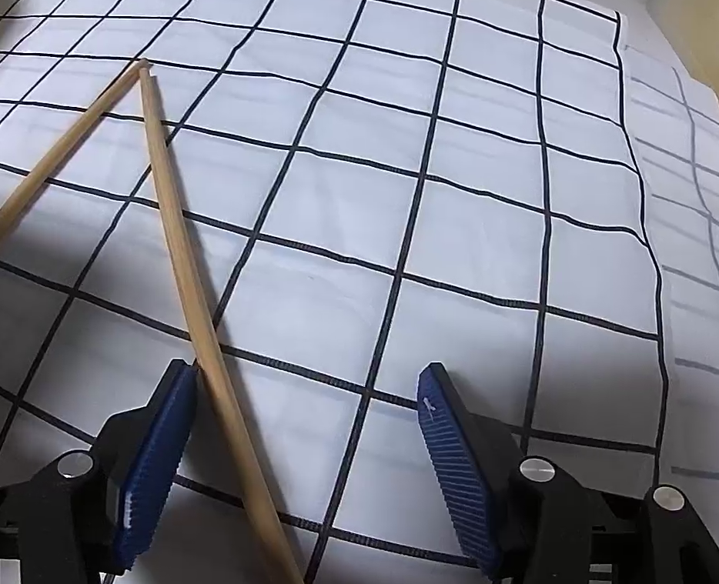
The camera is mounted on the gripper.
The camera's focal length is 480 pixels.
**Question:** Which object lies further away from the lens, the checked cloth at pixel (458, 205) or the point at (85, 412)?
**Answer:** checked cloth at pixel (458, 205)

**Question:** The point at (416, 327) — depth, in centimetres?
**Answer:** 14

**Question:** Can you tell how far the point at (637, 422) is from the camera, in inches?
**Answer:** 5

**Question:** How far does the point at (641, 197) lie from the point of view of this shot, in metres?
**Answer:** 0.17

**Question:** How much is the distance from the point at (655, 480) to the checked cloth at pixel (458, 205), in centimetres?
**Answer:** 11

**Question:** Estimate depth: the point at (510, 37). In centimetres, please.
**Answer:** 21

